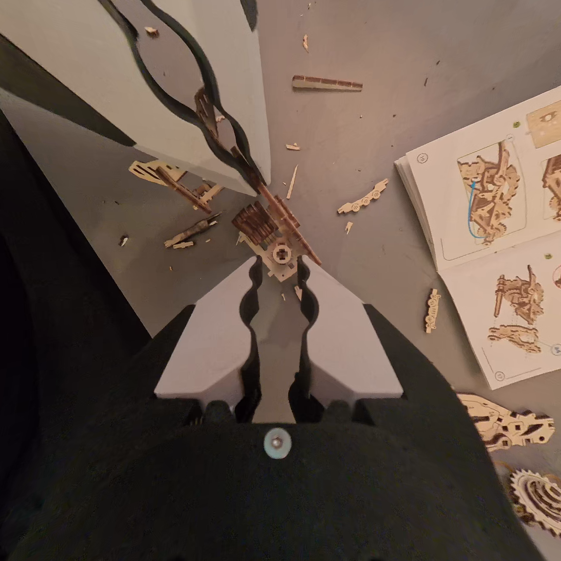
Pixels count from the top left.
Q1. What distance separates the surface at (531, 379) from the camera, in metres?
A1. 0.166 m

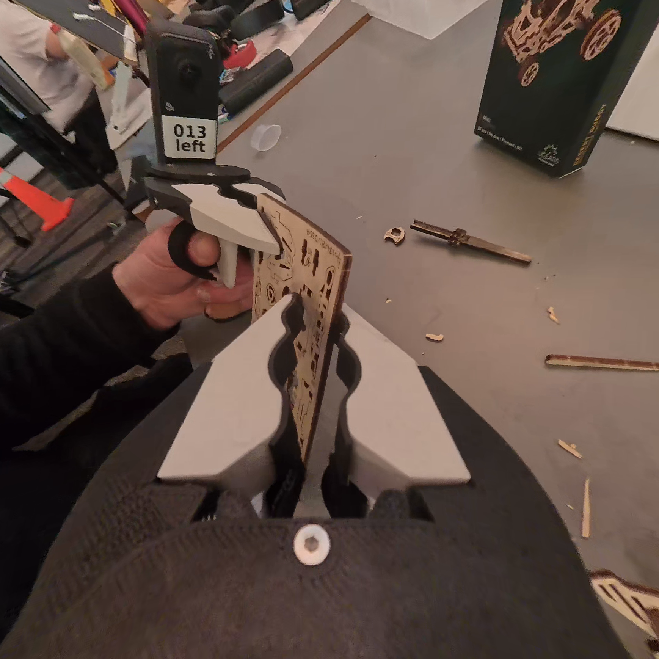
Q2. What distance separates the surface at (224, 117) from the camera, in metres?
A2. 0.526 m

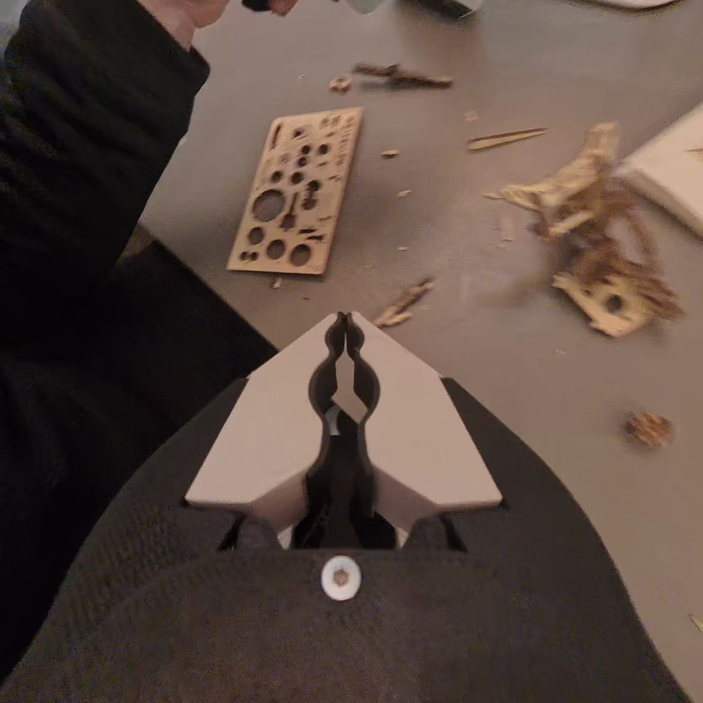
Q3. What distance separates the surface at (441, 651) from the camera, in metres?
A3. 0.043 m

